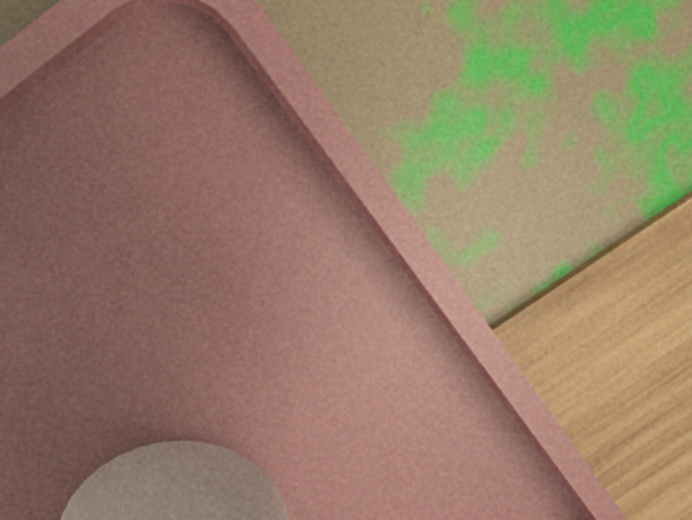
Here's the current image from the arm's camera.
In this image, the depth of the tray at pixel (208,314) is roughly 14.1 cm.
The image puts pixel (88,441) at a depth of 14.2 cm.
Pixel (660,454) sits 17.5 cm from the camera.
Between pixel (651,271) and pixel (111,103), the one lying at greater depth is pixel (651,271).
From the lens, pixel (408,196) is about 14.9 cm away.
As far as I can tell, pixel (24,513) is 14.3 cm from the camera.
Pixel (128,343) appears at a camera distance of 13.9 cm.
